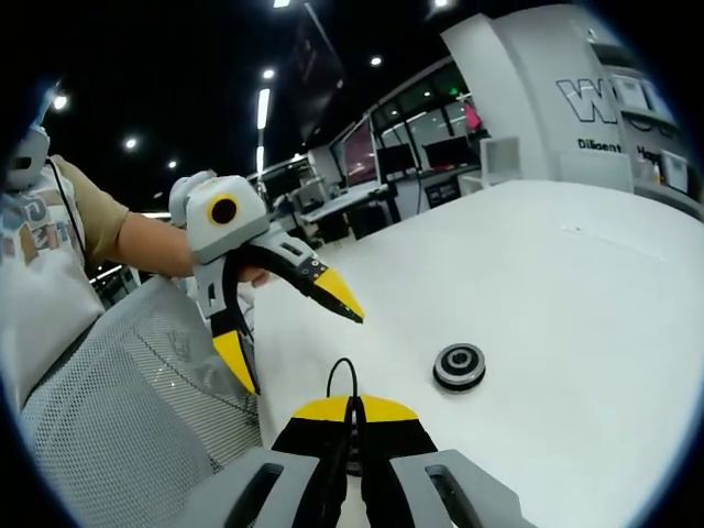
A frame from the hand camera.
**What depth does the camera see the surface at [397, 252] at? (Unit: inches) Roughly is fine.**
18

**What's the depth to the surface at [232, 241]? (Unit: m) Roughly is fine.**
0.19

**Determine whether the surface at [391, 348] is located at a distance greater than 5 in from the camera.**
yes

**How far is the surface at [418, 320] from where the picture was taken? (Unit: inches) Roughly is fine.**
10

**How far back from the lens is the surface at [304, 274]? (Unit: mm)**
182

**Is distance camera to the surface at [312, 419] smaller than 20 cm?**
yes

